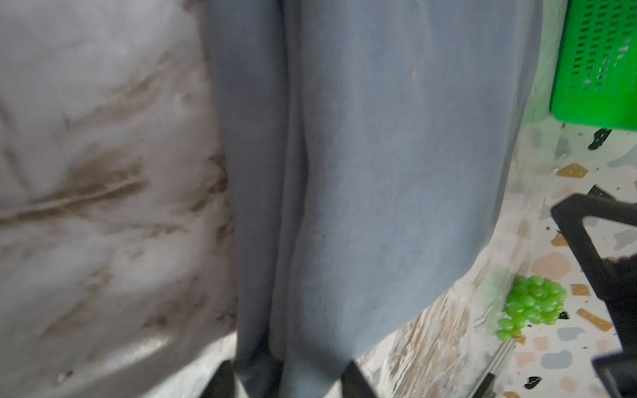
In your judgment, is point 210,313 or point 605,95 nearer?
point 210,313

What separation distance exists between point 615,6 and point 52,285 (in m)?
0.528

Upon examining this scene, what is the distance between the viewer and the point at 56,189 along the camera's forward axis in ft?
0.193

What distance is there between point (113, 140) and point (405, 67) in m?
0.082

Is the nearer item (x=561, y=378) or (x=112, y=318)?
(x=112, y=318)

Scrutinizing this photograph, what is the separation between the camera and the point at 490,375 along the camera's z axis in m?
0.482

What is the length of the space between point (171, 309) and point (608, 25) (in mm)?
507

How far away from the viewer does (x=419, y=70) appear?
91mm

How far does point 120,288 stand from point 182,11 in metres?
0.072

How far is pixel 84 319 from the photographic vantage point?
0.217ft

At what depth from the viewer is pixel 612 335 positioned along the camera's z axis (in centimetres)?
55.2

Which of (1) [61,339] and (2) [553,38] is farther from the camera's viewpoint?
(2) [553,38]

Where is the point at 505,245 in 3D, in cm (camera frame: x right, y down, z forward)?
(24.9, 6.1, 39.9)

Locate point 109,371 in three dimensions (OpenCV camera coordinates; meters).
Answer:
(-0.061, 0.047, 0.072)

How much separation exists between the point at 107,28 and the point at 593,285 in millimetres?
266

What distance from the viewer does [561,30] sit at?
38.6cm

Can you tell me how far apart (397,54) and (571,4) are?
446 millimetres

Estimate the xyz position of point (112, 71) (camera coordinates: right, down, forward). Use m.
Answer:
(-0.050, -0.029, 0.063)

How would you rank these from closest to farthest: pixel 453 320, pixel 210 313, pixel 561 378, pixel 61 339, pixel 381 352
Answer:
pixel 61 339 → pixel 210 313 → pixel 381 352 → pixel 453 320 → pixel 561 378

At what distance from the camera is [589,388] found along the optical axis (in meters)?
0.568

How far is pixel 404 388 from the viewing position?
0.236 metres

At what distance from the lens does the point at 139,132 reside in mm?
69

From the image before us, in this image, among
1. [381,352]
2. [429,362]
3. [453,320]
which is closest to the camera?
[381,352]
